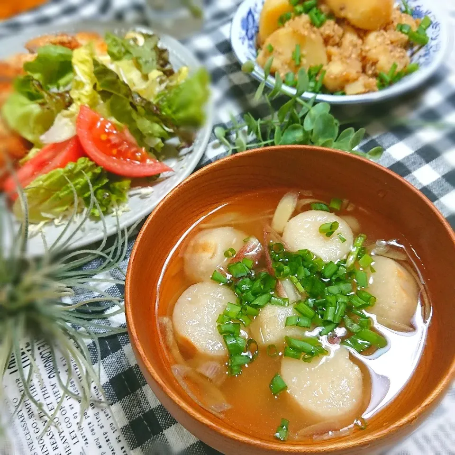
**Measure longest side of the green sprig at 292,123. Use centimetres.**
8.1

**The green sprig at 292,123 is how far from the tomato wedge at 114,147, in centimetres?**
9.1

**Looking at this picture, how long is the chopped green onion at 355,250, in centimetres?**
1.5

